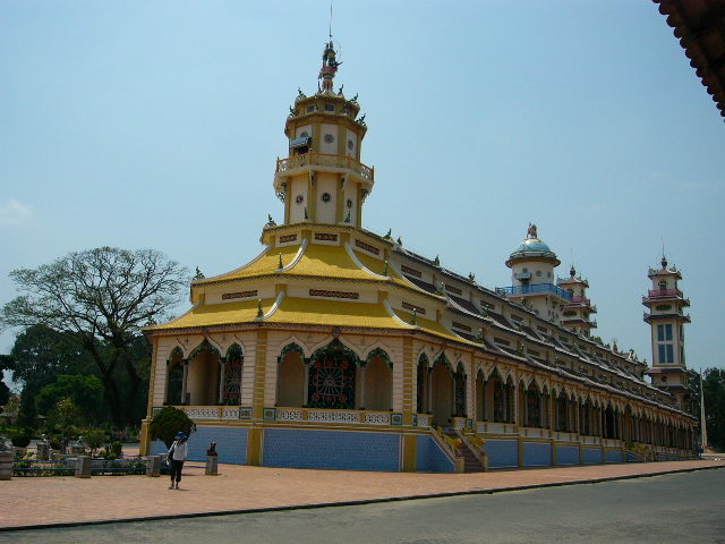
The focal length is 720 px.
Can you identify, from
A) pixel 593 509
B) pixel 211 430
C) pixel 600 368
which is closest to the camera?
pixel 593 509

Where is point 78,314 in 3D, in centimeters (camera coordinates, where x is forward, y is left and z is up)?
(5509, 2179, -326)

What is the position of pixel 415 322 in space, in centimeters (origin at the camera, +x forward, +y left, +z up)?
(3250, -239, -228)

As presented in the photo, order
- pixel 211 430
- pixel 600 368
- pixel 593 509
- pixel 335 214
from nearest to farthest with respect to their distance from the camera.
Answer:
pixel 593 509 → pixel 211 430 → pixel 335 214 → pixel 600 368

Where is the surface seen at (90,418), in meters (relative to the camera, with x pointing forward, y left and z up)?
(72.38, 27.48, -14.80)

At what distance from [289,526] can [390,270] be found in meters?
26.5

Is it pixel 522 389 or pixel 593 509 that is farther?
pixel 522 389

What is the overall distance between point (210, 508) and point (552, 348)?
40967mm

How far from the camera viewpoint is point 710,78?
10766mm

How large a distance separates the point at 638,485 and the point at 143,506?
20.4 metres

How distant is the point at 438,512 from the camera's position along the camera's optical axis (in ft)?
53.3

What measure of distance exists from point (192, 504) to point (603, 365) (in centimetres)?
6321

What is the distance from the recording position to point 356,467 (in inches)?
1204

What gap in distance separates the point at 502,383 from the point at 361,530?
29269 millimetres

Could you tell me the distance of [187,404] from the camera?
34281 millimetres

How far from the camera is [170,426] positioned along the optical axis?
26031 millimetres

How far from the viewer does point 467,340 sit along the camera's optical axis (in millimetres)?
38625

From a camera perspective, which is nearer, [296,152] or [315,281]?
[315,281]

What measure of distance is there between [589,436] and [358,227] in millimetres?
26462

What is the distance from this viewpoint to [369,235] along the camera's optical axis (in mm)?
39188

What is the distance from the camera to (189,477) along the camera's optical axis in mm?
23188

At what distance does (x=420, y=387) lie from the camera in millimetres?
36094

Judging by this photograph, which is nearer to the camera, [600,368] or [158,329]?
[158,329]
